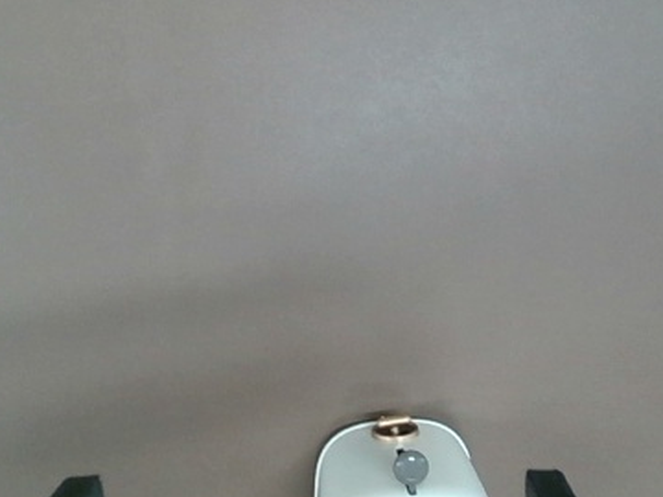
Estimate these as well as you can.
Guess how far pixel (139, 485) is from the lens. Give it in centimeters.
64 cm.
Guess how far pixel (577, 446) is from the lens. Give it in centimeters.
64 cm.
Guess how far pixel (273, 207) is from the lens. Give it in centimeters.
61 cm.
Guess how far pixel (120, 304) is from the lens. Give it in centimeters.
62 cm.
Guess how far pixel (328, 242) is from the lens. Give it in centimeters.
62 cm.
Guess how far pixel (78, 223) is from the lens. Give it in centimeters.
61 cm.
